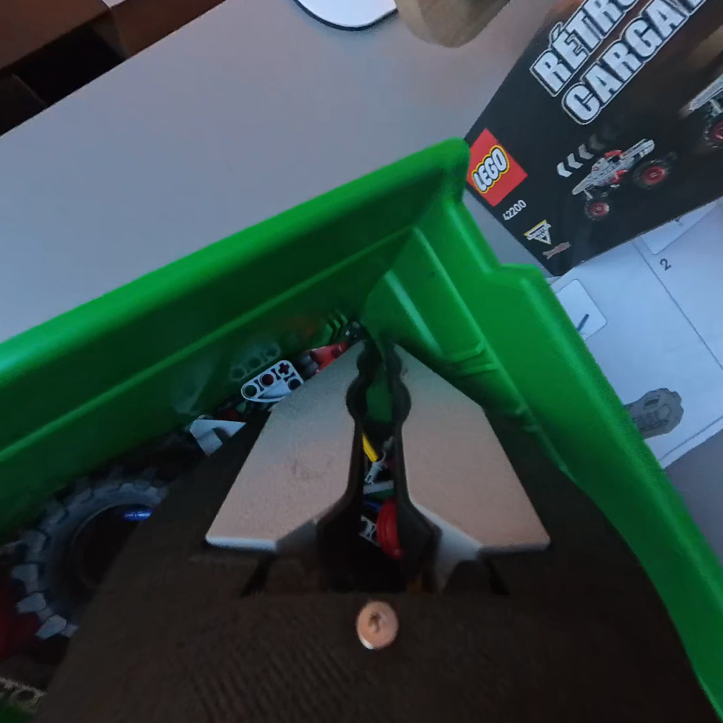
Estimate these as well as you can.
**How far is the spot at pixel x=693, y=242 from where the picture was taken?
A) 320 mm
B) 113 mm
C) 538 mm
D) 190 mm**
D)

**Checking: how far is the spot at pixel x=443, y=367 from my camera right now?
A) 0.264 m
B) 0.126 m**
B)

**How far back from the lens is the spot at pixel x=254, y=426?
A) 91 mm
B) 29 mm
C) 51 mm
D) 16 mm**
A)

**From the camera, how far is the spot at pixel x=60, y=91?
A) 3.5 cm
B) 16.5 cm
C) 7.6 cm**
B)

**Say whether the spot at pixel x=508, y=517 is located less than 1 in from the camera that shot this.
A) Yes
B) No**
B)

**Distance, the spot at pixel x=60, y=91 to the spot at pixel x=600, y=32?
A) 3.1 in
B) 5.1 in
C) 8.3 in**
C)

